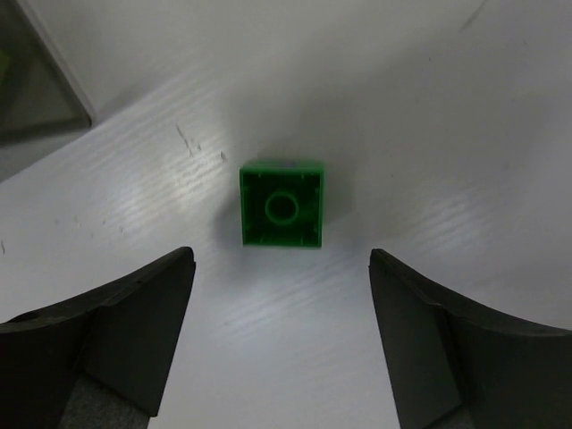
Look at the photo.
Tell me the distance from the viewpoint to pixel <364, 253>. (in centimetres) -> about 16.3 cm
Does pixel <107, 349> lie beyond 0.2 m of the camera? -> nope
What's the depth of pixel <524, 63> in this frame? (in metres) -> about 0.131 m
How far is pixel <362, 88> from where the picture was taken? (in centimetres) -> about 13.9 cm
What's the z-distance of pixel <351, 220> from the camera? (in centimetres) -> about 15.8 cm
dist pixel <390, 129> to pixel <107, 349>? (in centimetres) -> about 12.3 cm
